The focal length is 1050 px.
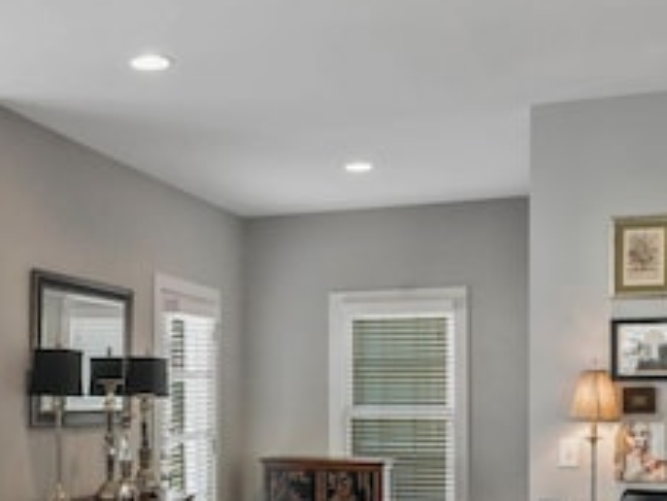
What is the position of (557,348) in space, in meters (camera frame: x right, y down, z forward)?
(1.00, 0.46, 4.95)

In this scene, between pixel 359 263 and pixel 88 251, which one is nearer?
pixel 88 251

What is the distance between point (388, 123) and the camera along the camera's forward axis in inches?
211

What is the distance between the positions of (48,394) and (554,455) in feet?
7.78

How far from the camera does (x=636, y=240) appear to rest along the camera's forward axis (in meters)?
4.88

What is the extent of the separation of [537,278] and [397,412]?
8.80 feet

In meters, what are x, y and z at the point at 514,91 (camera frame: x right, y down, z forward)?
(0.76, -0.67, 4.88)

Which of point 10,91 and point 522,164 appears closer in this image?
point 10,91

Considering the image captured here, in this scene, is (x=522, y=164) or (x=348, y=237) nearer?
(x=522, y=164)

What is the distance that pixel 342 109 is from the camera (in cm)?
506

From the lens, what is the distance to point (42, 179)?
5128 millimetres

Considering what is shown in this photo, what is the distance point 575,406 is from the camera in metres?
4.73

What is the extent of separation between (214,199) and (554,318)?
2.92 meters

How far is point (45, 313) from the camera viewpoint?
502 centimetres

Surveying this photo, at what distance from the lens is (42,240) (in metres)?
5.08

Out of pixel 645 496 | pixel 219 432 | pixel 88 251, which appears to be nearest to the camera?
pixel 645 496

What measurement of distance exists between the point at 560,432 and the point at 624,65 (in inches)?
62.3

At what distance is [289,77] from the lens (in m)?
4.55

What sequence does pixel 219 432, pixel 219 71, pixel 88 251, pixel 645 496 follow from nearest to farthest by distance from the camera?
pixel 645 496 < pixel 219 71 < pixel 88 251 < pixel 219 432

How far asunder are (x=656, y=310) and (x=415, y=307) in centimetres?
283

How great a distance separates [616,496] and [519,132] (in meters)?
1.89

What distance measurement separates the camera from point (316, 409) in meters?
7.64

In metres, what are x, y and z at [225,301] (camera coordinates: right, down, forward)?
(-0.77, 0.37, 7.47)
